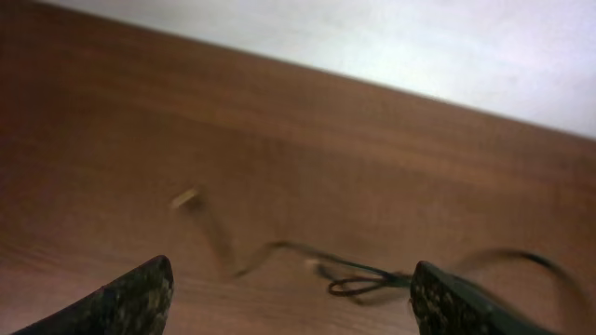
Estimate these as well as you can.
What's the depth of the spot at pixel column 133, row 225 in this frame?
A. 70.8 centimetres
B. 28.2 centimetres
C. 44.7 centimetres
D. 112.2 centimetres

C

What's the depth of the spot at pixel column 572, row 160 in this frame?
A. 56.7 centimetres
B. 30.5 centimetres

A

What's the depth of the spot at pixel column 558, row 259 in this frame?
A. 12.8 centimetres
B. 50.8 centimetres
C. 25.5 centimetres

B

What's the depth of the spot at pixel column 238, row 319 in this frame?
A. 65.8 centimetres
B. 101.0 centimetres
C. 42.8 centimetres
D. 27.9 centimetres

C

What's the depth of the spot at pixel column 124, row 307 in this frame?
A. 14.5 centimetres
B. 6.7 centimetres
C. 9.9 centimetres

B

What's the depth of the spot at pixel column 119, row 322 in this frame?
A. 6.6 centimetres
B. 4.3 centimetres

A

